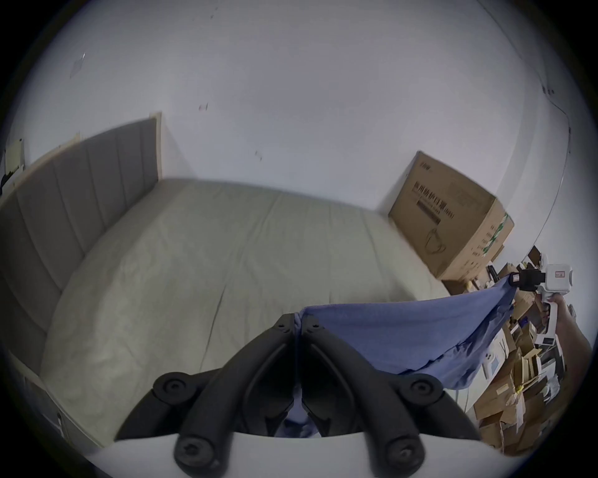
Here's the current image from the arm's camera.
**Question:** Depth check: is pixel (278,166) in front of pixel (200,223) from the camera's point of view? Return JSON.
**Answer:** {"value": false}

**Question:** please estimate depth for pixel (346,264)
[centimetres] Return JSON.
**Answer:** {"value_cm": 60.8}

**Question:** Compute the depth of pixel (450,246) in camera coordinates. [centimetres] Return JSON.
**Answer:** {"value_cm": 64.1}

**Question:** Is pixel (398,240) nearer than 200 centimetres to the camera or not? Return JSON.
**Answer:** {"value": true}

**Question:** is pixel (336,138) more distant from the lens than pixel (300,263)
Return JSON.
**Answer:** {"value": true}

